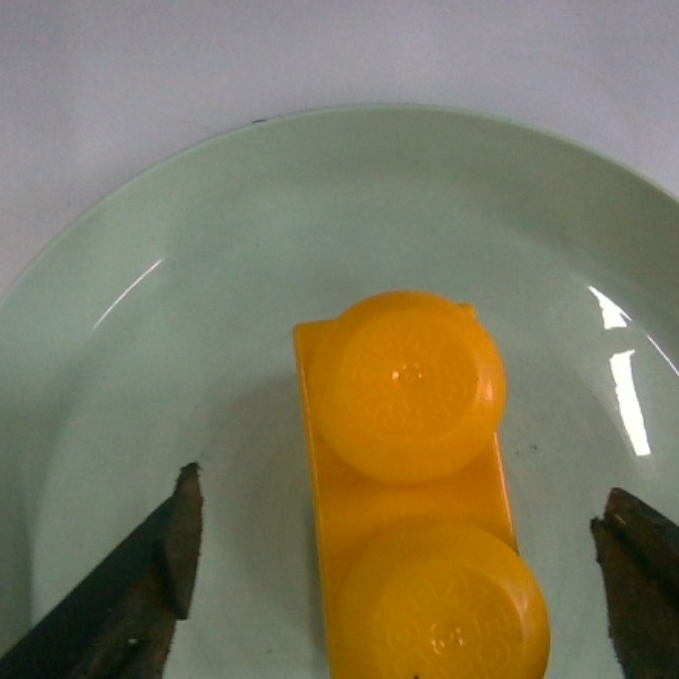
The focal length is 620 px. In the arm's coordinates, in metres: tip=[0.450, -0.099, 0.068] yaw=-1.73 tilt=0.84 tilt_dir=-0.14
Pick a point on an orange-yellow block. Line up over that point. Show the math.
Orange-yellow block: at (416, 515)
Where the gripper would land: (394, 522)
Offset right in the image ≈ 0.003 m
Offset up in the image ≈ -0.001 m
Image right, in the arm's axes = (cos(yaw), sin(yaw)) = (cos(-1.73), sin(-1.73)) = (-0.159, -0.987)
Image up, in the arm's axes = (-sin(yaw), cos(yaw)) = (0.987, -0.159)
Move = offset right × image right + offset up × image up = 0.003 × (-0.159, -0.987) + (-0.001) × (0.987, -0.159) = (-0.001, -0.003) m
New position = tip + move = (0.450, -0.099) + (-0.001, -0.003) = (0.449, -0.102) m
Distance to move = √((-0.001)² + (-0.003)²) = 0.003 m
Lined up before moving (within 0.02 m)? 0.003 < 0.02, so yes
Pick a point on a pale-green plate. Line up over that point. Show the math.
Pale-green plate: at (68, 385)
Where the gripper would land: (394, 522)
Offset right in the image ≈ -0.066 m
Offset up in the image ≈ 0.032 m
Image right, in the arm's axes = (cos(yaw), sin(yaw)) = (cos(-1.73), sin(-1.73)) = (-0.159, -0.987)
Image up, in the arm's axes = (-sin(yaw), cos(yaw)) = (0.987, -0.159)
Move = offset right × image right + offset up × image up = -0.066 × (-0.159, -0.987) + 0.032 × (0.987, -0.159) = (0.042, 0.060) m
New position = tip + move = (0.450, -0.099) + (0.042, 0.060) = (0.492, -0.039) m
Distance to move = √(0.042² + 0.060²) = 0.073 m
Lined up before moving (within 0.02 m)? 0.073 ≥ 0.02, so no
